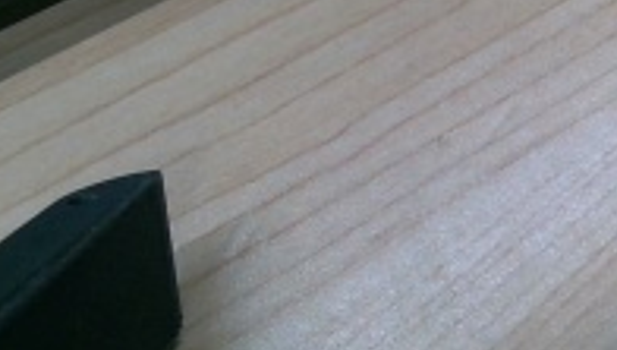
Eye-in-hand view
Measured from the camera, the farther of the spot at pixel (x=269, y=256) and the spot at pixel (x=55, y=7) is the spot at pixel (x=55, y=7).
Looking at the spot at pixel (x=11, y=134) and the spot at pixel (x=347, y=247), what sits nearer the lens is the spot at pixel (x=347, y=247).
